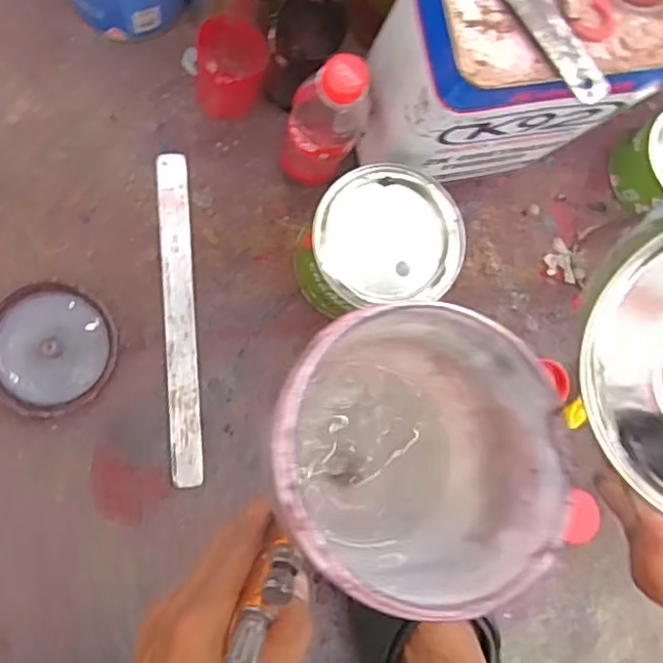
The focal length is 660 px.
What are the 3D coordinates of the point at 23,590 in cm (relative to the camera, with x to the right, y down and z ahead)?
(-24.7, 20.5, 53.7)

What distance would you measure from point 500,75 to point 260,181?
0.270 m

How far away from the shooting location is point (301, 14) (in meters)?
0.512

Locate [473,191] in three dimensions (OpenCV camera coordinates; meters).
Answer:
(0.134, -0.135, 0.632)

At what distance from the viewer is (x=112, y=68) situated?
564 millimetres

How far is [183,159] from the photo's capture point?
0.575m

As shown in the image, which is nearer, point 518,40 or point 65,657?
point 518,40

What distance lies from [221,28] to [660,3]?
0.312 m

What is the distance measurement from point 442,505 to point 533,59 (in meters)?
0.249

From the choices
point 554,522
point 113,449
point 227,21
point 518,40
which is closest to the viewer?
point 554,522

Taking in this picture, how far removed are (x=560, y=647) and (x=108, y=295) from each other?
0.501 metres

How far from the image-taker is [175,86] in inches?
22.56

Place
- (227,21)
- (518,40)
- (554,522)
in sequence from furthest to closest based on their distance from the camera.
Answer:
(227,21) → (518,40) → (554,522)

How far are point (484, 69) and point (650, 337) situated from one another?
0.705ft

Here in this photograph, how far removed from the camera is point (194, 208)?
0.573 metres

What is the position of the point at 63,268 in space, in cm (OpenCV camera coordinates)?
(-22.8, -5.4, 54.9)

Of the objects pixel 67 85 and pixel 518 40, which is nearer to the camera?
pixel 518 40

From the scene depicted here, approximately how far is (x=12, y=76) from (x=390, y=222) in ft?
1.165

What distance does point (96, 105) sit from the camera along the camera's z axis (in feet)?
1.840

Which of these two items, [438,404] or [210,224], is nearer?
[438,404]

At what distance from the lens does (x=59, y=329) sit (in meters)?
0.528

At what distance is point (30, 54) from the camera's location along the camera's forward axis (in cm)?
54.8

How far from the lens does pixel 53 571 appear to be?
54.2 cm
